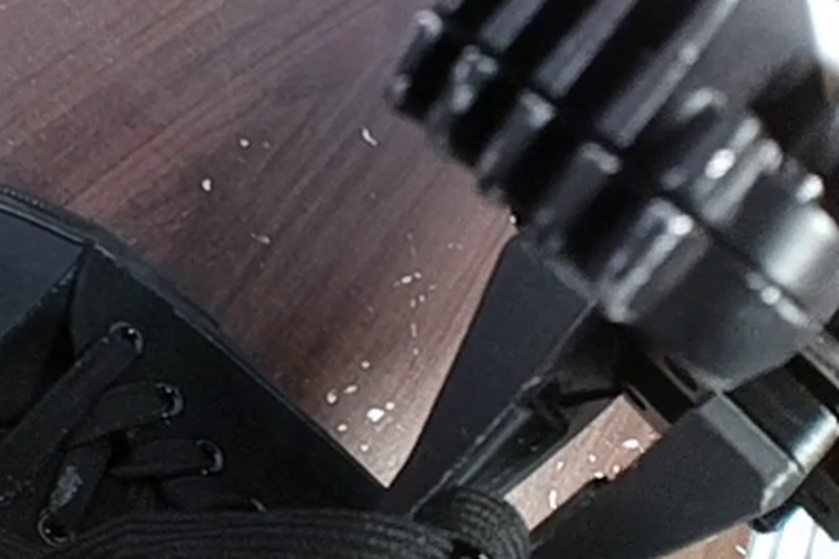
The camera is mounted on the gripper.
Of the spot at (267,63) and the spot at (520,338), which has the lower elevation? Of the spot at (267,63) and the spot at (520,338), the spot at (267,63) is lower.
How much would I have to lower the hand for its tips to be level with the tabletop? To bring its tips level with the tabletop, the hand must descend 0.11 m.
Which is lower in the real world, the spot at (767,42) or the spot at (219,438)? The one that's lower is the spot at (219,438).
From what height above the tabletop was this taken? The camera is 0.20 m above the tabletop.
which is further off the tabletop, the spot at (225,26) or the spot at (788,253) Of the spot at (225,26) and the spot at (788,253), the spot at (788,253) is higher.
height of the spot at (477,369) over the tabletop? Relative to the tabletop, the height of the spot at (477,369) is 0.11 m.
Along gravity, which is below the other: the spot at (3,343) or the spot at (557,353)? The one that's lower is the spot at (3,343).
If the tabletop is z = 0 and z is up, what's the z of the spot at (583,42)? Measured up from the tabletop, the spot at (583,42) is at 0.18 m.
